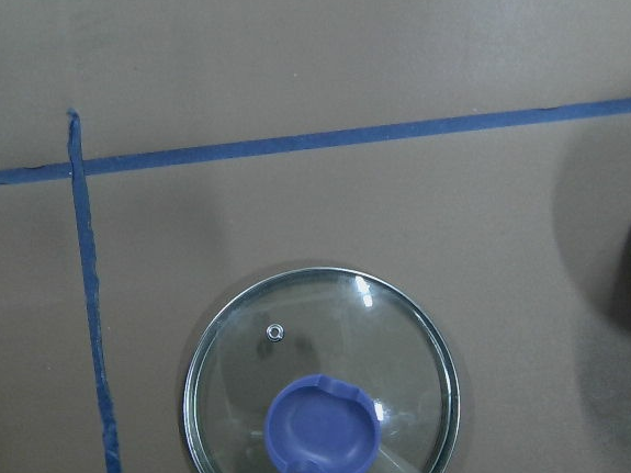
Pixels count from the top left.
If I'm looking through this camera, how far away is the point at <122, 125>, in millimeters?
330
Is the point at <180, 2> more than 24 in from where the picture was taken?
no
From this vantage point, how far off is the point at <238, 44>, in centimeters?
33.1
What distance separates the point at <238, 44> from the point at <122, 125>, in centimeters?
9.1
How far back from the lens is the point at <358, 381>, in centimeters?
32.7
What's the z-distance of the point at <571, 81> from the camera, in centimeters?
33.2
